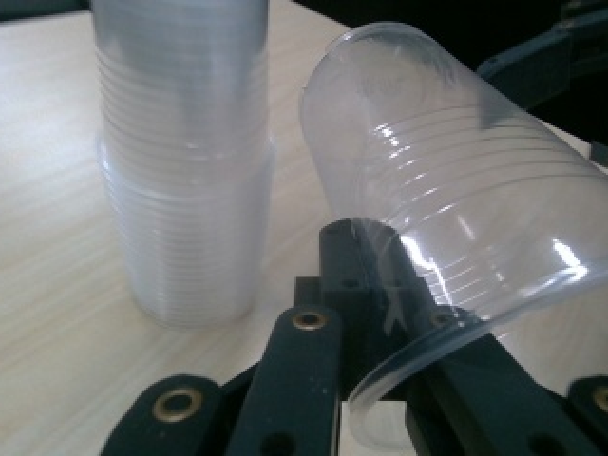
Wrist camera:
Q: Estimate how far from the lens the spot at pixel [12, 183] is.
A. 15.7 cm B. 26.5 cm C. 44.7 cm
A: B
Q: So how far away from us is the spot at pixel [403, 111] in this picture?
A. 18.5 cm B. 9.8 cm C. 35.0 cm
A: B
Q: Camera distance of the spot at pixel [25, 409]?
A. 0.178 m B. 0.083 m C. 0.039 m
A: A
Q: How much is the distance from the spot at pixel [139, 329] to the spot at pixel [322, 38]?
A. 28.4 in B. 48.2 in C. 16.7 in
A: C
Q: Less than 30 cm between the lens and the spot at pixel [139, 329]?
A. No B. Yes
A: B
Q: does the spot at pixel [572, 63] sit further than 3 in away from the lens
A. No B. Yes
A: B
